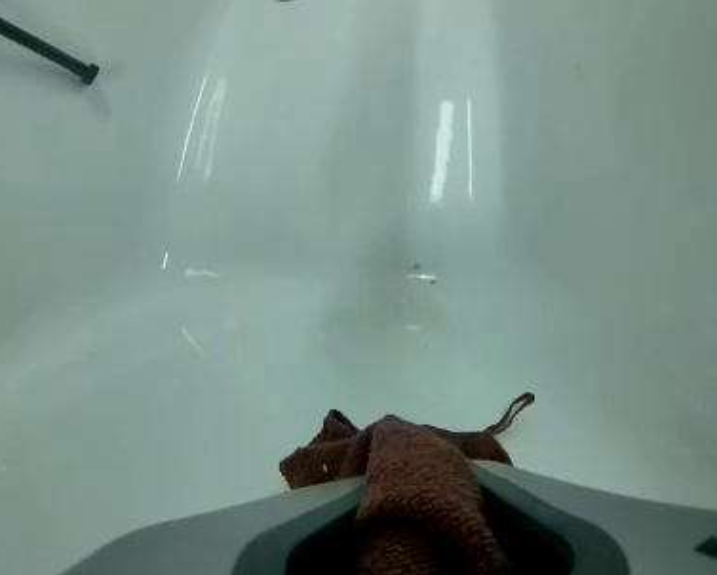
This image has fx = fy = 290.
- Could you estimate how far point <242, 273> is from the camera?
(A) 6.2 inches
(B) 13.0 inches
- (B)
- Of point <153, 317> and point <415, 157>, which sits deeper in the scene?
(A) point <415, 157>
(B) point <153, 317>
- (A)
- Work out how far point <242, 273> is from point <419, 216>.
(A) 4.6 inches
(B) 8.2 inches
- (B)
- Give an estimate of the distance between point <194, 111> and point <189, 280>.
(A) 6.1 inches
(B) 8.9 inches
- (B)
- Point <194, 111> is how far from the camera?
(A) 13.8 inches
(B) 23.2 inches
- (A)
